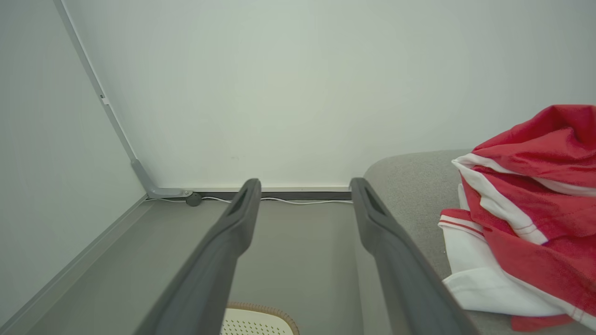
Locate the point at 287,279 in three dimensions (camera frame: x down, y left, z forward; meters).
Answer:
(0.316, 0.029, 0.634)

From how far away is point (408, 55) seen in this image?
0.599m

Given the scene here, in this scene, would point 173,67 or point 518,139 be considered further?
point 173,67

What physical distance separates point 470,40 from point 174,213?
3.751 feet

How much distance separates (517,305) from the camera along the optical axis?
0.179 m

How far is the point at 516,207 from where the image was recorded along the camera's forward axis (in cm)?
18.3

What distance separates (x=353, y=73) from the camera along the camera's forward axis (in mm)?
648

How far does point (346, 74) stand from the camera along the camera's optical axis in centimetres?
65.3

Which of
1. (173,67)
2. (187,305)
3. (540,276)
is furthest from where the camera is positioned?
(173,67)

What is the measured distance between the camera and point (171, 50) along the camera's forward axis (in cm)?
69.7

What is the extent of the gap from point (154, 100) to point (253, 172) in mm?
430

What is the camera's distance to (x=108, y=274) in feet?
2.360

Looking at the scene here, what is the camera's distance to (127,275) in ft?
2.326

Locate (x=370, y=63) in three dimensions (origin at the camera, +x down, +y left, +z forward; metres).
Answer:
(-0.282, -0.201, 0.627)

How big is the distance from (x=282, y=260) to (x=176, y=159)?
58.9cm

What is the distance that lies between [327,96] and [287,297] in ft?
1.892

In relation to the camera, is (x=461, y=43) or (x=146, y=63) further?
(x=146, y=63)

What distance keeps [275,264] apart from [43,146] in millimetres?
752

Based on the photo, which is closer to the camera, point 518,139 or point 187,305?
point 187,305

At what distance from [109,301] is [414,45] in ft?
3.613

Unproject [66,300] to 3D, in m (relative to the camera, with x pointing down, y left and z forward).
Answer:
(0.409, 0.698, 0.650)

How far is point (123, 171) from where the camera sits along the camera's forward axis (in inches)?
34.51

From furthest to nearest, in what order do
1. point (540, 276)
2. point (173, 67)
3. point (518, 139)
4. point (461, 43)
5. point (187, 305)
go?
point (173, 67)
point (461, 43)
point (518, 139)
point (540, 276)
point (187, 305)
